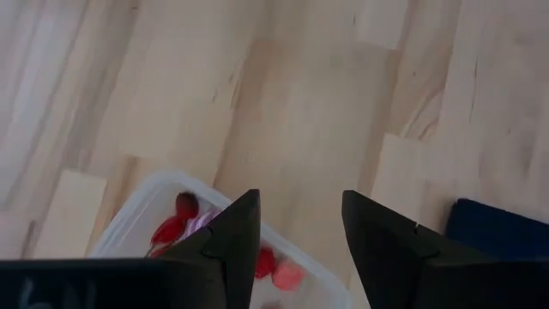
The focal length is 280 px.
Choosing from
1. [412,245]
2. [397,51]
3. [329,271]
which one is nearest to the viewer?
[412,245]

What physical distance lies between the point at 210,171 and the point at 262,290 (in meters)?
0.114

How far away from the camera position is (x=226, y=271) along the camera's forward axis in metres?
0.061

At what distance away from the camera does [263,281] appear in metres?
0.242

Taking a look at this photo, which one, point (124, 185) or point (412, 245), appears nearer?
point (412, 245)

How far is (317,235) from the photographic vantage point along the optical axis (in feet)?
0.810

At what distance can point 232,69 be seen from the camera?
0.259 metres

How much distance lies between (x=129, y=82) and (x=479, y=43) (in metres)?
0.339

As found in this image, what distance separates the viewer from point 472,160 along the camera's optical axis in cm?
25.8

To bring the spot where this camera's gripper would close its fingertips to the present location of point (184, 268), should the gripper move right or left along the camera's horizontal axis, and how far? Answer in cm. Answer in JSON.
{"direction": "left", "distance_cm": 2.4}

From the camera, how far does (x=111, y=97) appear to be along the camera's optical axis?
253mm

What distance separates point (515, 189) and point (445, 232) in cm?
8.2

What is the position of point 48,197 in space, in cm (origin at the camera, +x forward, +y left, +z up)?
(24.3, 20.1, -3.6)

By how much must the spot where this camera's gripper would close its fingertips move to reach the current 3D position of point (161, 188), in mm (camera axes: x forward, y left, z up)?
(95, 95, -4)

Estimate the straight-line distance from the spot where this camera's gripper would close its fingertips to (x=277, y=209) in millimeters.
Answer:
142

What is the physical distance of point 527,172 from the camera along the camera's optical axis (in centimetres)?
25.9

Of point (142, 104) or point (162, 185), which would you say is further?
point (142, 104)

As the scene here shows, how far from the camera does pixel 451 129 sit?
0.260 m

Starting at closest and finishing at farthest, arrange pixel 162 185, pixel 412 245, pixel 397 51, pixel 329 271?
pixel 412 245, pixel 162 185, pixel 329 271, pixel 397 51

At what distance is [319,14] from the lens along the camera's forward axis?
10.52 inches

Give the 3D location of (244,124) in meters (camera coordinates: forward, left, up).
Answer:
(0.255, 0.030, 0.030)

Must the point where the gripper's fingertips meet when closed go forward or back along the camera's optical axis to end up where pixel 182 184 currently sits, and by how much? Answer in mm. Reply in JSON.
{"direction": "forward", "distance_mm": 95}

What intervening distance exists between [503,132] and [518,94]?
0.135 ft

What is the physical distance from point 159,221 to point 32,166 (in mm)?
125

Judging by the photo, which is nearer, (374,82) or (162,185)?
(162,185)

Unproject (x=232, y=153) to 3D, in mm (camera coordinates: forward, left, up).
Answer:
(252, 40, 3)

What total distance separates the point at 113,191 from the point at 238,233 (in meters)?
0.220
